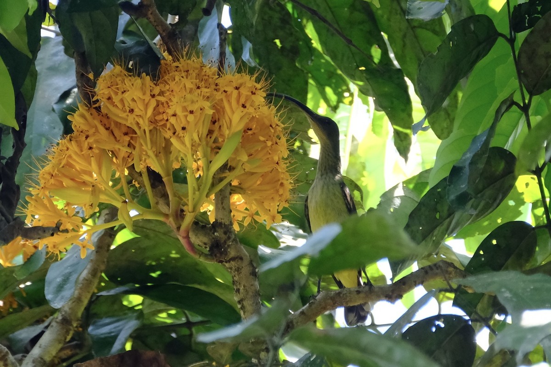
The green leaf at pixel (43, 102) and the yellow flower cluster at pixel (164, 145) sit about 12.5 centimetres from each other.
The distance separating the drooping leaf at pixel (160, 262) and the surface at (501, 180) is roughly 25.5 centimetres.
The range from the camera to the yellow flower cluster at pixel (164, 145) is 44.6 centimetres.
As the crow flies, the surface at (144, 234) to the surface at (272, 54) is 16.0 centimetres.
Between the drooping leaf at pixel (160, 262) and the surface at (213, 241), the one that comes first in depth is the surface at (213, 241).
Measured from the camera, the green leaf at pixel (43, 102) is 52.5 centimetres away.
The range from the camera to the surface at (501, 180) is 44.9 centimetres.
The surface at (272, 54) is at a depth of 57.7 centimetres.
